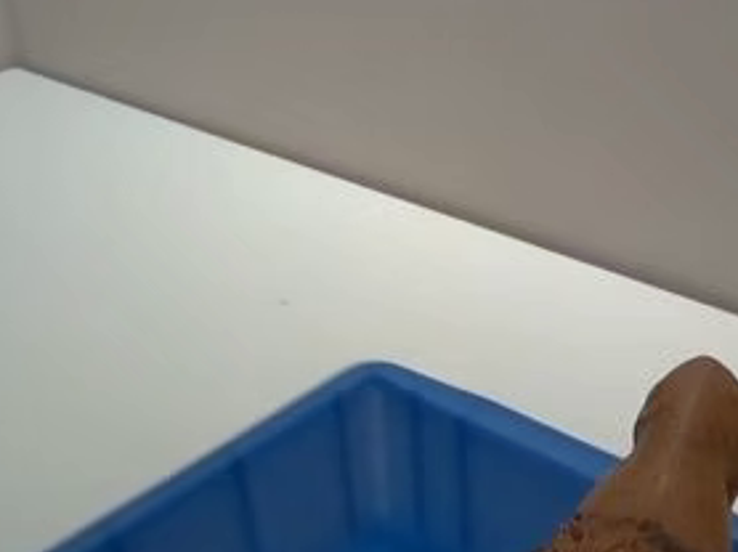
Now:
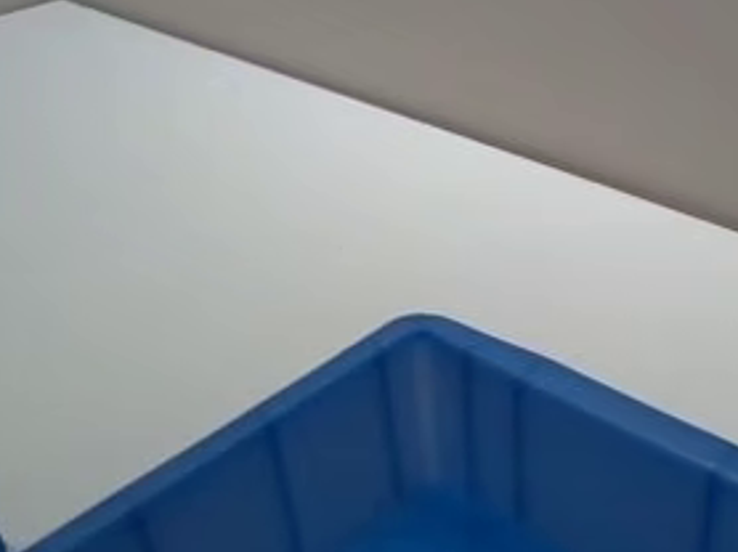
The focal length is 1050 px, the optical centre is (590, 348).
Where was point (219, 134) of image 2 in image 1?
[174, 195]
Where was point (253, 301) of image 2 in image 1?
[211, 352]
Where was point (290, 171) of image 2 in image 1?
[244, 230]
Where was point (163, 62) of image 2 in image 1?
[118, 126]
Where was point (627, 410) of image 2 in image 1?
[564, 444]
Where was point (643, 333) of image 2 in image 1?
[580, 380]
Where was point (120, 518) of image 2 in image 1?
[100, 545]
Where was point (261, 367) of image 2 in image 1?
[220, 414]
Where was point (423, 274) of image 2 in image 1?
[373, 327]
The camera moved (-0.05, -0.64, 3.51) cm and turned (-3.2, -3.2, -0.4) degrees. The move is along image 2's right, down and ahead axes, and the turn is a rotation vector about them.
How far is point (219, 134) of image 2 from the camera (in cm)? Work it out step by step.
Match in image 1: (174, 195)
Lens distortion: small
Without the rotation = (174, 195) rotated by (3.2, 3.2, 0.4) degrees = (238, 136)
Disparity in x = 238 − 219 = 19 px
Pixels from centre = 238 − 590 = -352 px
Depth = (focal length × move right − pixels from centre × move ahead) ÷ disparity = (1050 × (-0.05) − (-352) × 3.51) ÷ 19 = (-52.5 − (-1235.52)) ÷ 19 = 1183.02 ÷ 19 = 62.3 cm
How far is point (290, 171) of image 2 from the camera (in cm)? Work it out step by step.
Match in image 1: (244, 230)
Lens distortion: small
Without the rotation = (244, 230) rotated by (3.2, 3.2, 0.4) degrees = (306, 170)
Disparity in x = 306 − 290 = 16 px
Pixels from centre = 306 − 590 = -284 px
Depth = (focal length × move right − pixels from centre × move ahead) ÷ disparity = (1050 × (-0.05) − (-284) × 3.51) ÷ 16 = (-52.5 − (-996.84)) ÷ 16 = 944.34 ÷ 16 = 59.0 cm
